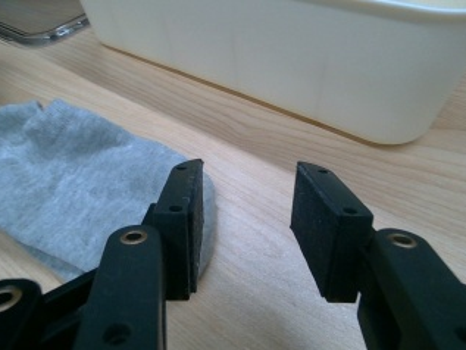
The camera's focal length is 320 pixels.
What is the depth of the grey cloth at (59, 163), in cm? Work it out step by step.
Physical span ≈ 7.1 cm
Opposite edges: (12, 236), (92, 113)
Apparent span = √((92 − 12)² + (236 − 113)²) = 147 px
Distance = focal length × physical span ÷ apparent span = 320 × 7.1 ÷ 147 = 15.5 cm
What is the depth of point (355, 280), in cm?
7.5
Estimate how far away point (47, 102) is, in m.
0.236
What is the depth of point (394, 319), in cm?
6.0
